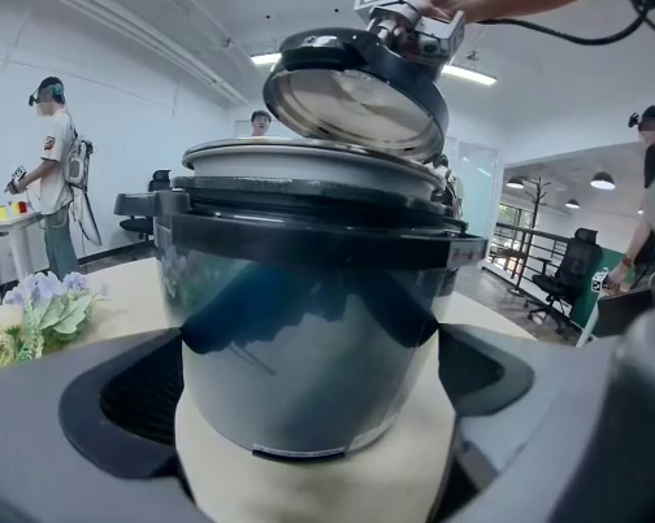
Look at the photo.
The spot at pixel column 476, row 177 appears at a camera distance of 122.7 inches.
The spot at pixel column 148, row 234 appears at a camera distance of 81.3 inches.
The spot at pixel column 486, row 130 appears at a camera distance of 108.1 inches.
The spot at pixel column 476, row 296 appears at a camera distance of 101.8 inches.
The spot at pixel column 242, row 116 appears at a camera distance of 128.3 inches.
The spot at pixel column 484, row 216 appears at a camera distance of 131.7 inches.
